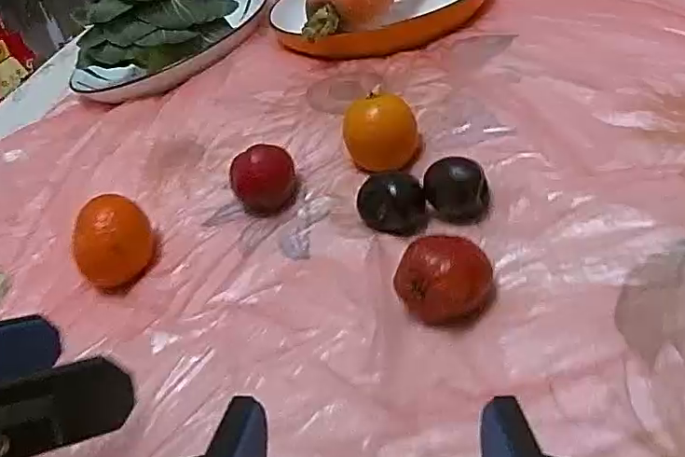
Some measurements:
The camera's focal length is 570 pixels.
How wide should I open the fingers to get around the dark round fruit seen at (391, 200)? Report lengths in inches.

1.1

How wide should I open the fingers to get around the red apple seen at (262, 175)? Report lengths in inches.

1.2

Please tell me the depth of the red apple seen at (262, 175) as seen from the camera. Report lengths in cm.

26.2

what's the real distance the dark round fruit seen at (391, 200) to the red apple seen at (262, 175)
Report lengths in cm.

6.7

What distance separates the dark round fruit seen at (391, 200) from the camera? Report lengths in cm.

23.5

